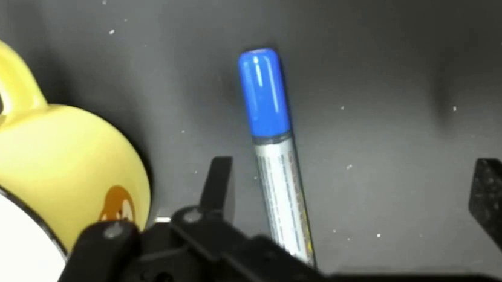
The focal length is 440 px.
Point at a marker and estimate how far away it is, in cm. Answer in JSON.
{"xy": [263, 93], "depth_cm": 19.3}
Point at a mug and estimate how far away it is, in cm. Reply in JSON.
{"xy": [0, 186], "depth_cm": 13.1}
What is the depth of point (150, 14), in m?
0.20
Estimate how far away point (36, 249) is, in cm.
13.4
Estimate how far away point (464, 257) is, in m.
0.22
